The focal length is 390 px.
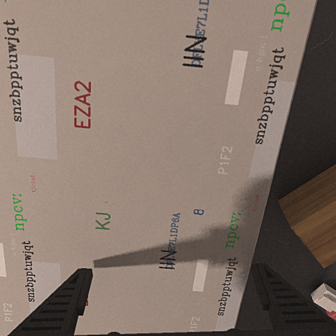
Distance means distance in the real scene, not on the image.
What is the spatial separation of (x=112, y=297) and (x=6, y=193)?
0.070 m

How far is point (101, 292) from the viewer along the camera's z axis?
0.182m

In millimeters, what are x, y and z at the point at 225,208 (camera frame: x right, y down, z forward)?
(24, 17, 162)

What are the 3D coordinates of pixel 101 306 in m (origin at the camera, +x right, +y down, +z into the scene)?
(-0.032, 0.067, 0.186)

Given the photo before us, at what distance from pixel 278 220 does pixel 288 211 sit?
0.021 metres

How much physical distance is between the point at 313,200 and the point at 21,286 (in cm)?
14.8

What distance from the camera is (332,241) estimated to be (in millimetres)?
195

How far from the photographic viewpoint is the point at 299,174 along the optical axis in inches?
8.22

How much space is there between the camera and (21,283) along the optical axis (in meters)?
0.180

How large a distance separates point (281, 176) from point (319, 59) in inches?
2.47

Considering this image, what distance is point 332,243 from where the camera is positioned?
19.5cm

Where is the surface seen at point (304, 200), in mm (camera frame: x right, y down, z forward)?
(71, 17, 200)

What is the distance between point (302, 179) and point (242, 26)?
10.8cm

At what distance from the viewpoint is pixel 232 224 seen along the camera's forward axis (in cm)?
16.5

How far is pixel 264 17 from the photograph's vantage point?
5.06 inches

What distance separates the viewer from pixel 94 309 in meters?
0.187

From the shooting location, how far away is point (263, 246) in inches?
9.07
